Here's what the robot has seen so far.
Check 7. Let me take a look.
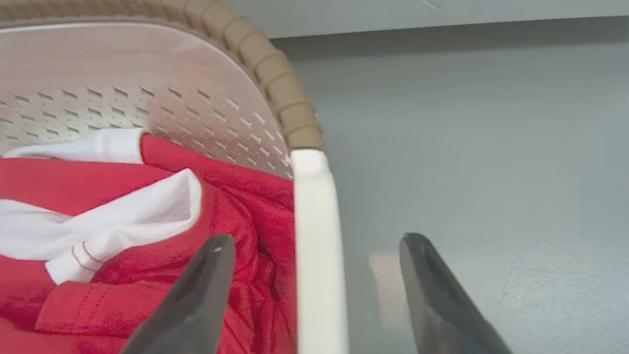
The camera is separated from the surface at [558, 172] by 23 cm.
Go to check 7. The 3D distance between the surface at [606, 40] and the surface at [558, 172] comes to 9 cm.
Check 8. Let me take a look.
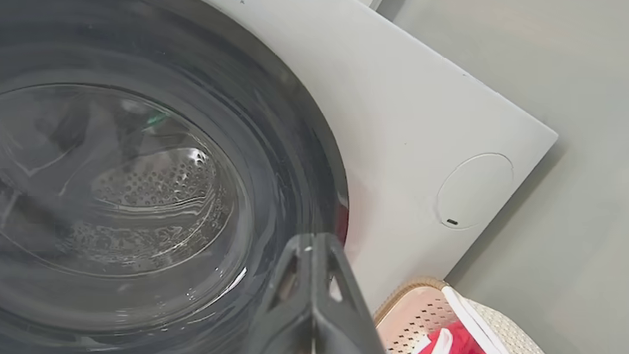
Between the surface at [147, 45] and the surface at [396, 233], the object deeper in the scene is the surface at [396, 233].
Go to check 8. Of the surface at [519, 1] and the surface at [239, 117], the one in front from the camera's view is the surface at [239, 117].
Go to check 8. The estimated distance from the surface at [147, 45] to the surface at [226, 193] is 17 cm.
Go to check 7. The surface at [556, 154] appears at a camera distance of 24 cm.
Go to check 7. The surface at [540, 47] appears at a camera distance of 26 cm.
